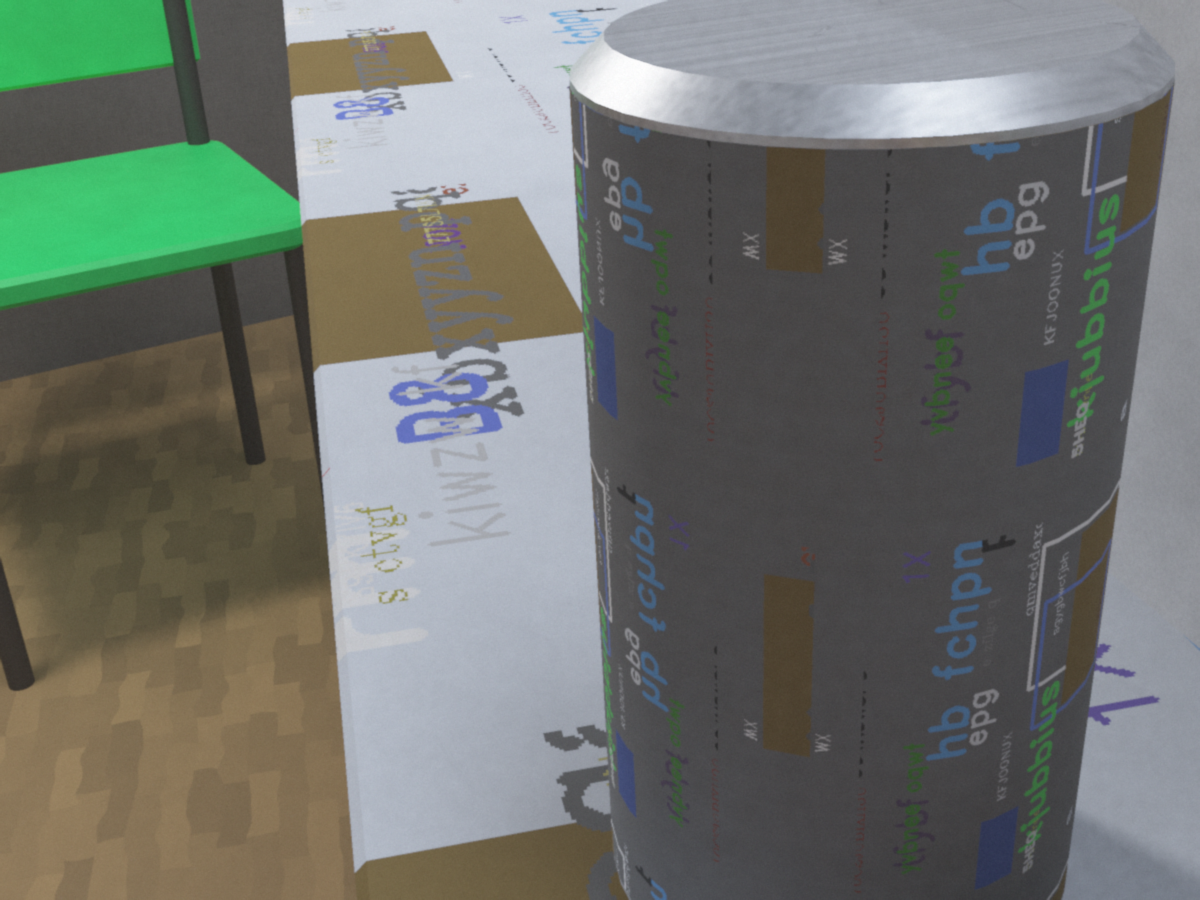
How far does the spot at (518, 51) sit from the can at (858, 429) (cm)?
63.5 centimeters

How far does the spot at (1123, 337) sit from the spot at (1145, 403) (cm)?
11.4 centimeters

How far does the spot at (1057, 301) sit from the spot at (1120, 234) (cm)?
1.0 centimeters

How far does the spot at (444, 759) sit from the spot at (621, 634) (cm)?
7.2 centimeters

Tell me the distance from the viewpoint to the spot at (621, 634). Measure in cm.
17.9 centimeters

